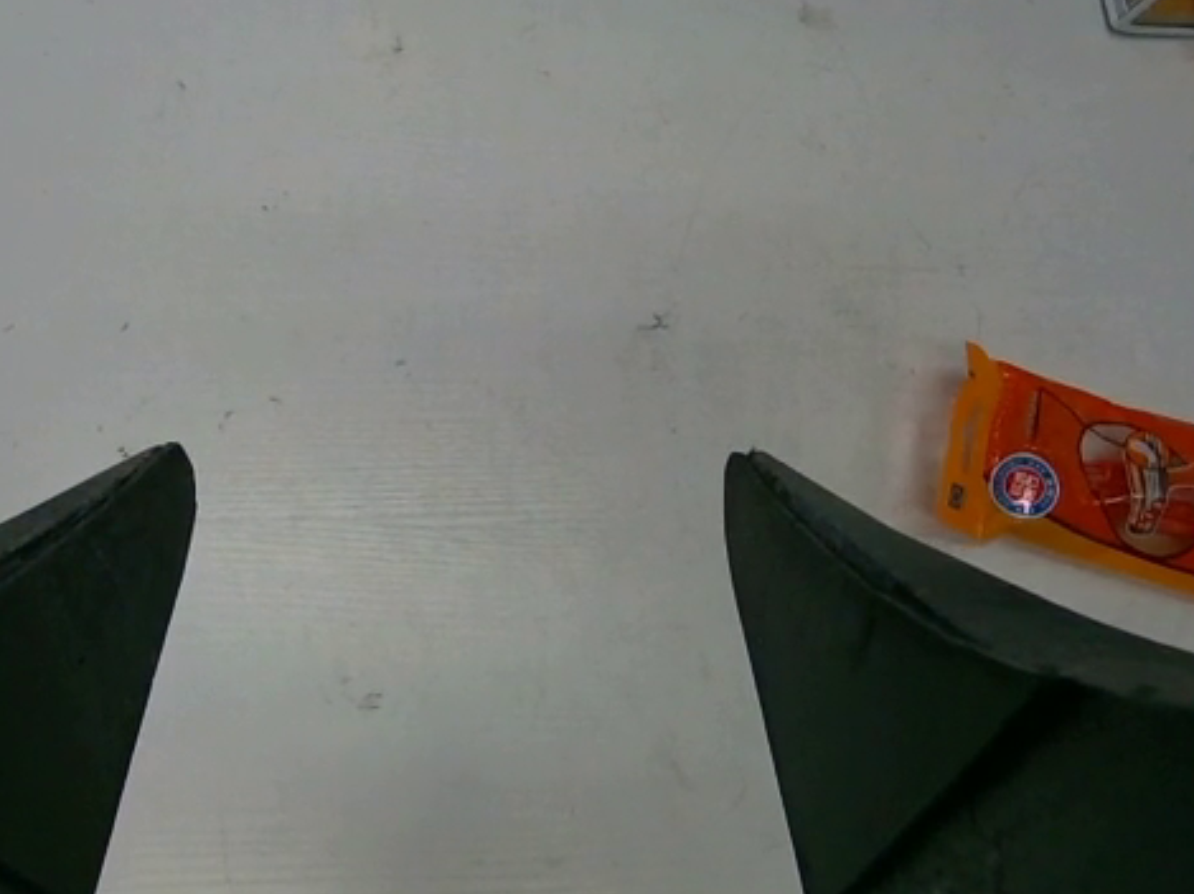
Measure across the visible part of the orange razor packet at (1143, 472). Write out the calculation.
Real size ≈ 6.6 cm
Edge pixels: (1117, 570), (1160, 414)
Size in the image = √((1160 − 1117)² + (570 − 414)²) = 162 px
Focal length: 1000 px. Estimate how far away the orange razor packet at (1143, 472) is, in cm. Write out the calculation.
Distance = focal length × real size / size in the image = 1000 × 6.6 / 162 = 40.7 cm
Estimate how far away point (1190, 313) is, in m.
0.431
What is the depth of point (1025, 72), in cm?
46.0
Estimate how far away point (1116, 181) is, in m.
0.447
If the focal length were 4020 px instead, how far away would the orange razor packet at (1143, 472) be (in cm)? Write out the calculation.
Distance = focal length × real size / size in the image = 4020 × 6.6 / 162 = 163.8 cm
